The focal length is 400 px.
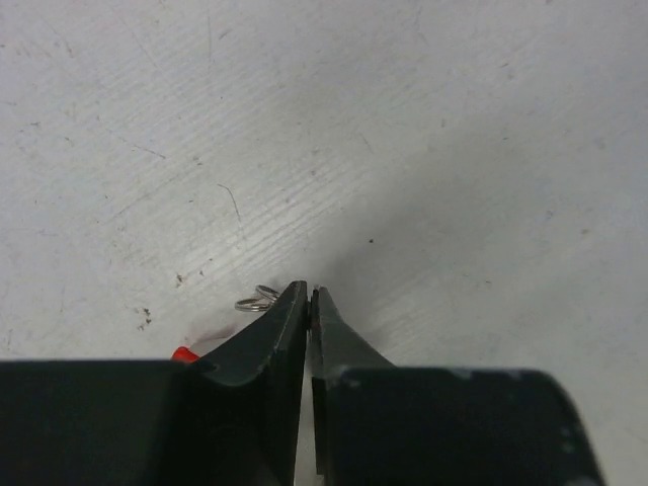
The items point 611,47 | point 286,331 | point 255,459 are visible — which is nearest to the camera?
point 255,459

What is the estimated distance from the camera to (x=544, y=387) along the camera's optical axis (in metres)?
0.033

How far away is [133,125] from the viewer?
0.187 m

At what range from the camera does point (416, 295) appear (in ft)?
0.614

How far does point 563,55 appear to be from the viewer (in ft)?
0.576

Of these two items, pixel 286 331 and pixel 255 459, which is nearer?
pixel 255 459

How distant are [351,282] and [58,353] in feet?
0.497

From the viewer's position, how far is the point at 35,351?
0.198 meters

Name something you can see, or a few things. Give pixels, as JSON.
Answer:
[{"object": "keyring", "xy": [182, 353]}]

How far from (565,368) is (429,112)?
0.136 m

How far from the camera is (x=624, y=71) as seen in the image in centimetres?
17.5

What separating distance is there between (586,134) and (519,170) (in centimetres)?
3.4

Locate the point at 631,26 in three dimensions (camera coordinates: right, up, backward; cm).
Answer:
(13.6, 9.7, -17.3)

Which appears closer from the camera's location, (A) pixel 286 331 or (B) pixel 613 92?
(A) pixel 286 331

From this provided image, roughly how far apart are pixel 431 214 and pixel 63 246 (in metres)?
0.179

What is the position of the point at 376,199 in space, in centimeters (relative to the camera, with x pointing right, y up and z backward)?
(2.5, 2.2, -18.5)

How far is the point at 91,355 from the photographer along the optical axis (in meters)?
0.197

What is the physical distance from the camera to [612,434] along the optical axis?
0.188 metres
